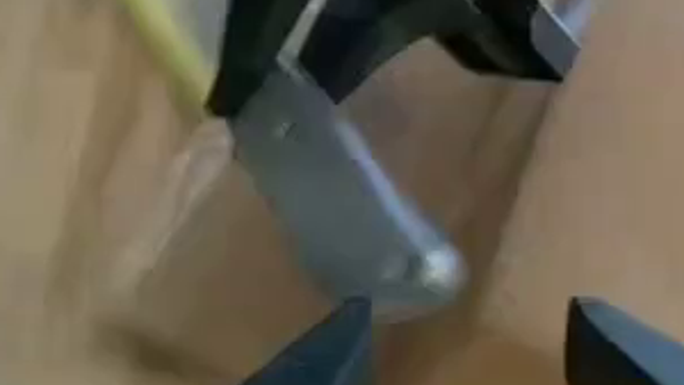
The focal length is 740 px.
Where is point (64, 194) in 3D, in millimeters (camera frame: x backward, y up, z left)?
(-427, -1, 154)

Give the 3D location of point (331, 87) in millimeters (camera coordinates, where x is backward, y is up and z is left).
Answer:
(-231, 33, 3)

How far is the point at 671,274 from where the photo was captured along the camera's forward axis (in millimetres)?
225

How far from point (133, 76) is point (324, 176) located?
33.6 centimetres

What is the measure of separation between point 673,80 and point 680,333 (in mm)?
111

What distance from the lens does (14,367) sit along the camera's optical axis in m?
0.355

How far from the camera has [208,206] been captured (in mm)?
443

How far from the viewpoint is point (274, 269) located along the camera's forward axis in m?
0.423

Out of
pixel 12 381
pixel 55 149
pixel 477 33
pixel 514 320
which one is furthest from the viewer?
pixel 55 149

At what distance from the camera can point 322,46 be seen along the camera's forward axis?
23.9 centimetres

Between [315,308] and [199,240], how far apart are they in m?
0.077

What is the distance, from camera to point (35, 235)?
1.328ft

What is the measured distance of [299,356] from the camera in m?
0.082

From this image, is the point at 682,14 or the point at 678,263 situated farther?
the point at 682,14

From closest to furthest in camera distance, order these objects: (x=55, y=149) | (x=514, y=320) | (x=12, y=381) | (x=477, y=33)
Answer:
(x=514, y=320) → (x=477, y=33) → (x=12, y=381) → (x=55, y=149)

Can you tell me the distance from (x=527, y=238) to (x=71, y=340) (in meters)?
0.247

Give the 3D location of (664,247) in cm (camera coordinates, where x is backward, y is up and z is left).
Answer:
(-23.1, -1.8, -10.5)

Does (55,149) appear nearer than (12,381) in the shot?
No

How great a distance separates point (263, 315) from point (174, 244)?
6.6 centimetres

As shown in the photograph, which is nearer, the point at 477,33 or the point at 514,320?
the point at 514,320

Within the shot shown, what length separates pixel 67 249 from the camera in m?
0.404

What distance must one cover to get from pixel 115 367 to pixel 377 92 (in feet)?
0.775

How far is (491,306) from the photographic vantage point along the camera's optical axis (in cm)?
20.7
